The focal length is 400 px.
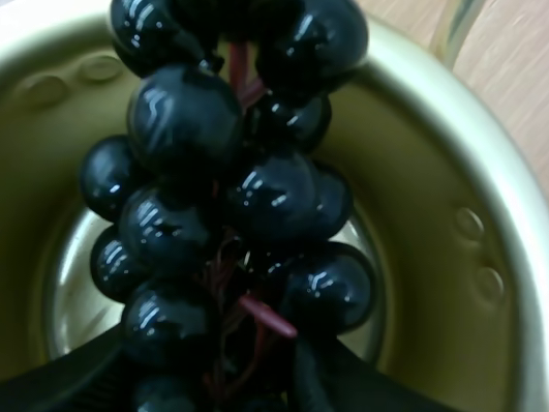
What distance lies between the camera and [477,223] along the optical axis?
9.4 cm

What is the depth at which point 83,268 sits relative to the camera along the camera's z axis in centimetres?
14.5

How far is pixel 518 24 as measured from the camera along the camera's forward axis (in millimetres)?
165

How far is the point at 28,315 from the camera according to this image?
0.444 feet

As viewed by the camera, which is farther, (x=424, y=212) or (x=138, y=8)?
(x=424, y=212)

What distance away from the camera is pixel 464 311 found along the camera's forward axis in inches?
4.14

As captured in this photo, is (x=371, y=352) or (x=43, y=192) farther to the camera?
(x=371, y=352)

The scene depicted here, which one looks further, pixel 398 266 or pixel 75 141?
pixel 398 266

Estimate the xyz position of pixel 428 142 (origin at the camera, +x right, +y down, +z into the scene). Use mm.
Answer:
(36, -15, 94)

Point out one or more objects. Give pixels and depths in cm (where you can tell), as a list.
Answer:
- grapes [220, 198]
- pot [523, 300]: 8.6 cm

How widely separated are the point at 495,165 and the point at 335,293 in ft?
0.144

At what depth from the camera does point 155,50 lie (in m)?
0.077

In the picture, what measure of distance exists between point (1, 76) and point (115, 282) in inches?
2.03

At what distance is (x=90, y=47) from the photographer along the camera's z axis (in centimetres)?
9.2

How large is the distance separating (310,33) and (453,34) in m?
0.040

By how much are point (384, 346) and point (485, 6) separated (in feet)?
0.468

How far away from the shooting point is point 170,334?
0.260ft

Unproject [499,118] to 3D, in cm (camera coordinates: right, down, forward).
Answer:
(9.1, -3.5, 16.2)
